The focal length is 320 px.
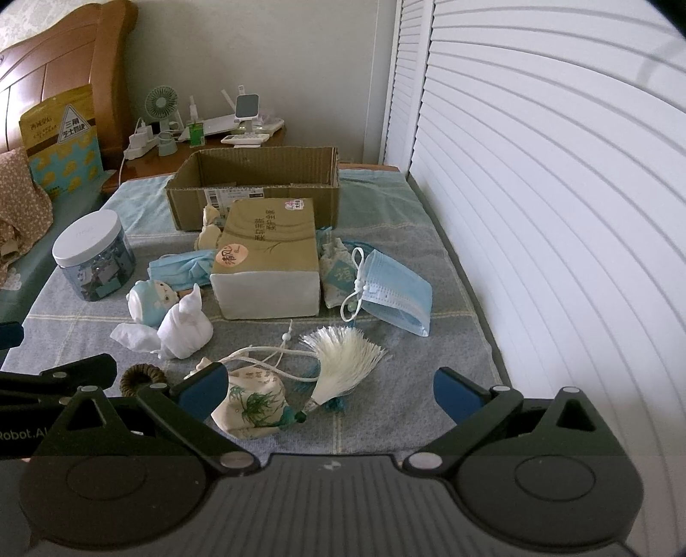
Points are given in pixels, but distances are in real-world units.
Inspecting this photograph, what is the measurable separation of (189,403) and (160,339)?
0.180 metres

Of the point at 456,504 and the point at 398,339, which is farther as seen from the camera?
the point at 398,339

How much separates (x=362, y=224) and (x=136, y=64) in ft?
3.392

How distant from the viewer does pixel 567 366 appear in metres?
0.188

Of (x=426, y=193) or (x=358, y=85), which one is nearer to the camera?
(x=426, y=193)

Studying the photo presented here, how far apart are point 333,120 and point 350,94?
10.8cm

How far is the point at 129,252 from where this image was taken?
0.335 m

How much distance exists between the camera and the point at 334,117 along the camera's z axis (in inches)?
37.82

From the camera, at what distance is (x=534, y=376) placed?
9.02 inches

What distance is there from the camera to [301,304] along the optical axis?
11.40 inches

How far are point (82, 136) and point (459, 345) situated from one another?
1.047 meters

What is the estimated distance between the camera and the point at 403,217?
43.1 cm

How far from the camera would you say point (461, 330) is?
0.297 m

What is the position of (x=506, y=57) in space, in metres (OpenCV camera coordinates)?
(0.178, -0.242, 0.221)

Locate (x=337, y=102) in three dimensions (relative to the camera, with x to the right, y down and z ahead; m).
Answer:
(0.016, -0.634, 0.922)

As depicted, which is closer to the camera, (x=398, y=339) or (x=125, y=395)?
(x=125, y=395)

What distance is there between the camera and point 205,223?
365 mm
